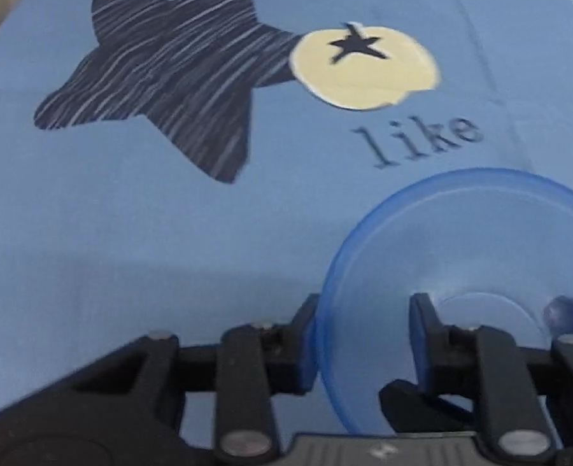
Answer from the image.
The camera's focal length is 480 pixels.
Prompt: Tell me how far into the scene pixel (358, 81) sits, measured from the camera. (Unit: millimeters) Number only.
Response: 306

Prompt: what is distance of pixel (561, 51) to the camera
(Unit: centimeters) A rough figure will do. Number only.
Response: 35

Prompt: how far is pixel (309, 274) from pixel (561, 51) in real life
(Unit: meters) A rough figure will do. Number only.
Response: 0.32

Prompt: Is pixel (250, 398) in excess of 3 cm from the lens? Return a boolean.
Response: true

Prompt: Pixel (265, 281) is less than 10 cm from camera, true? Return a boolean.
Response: false

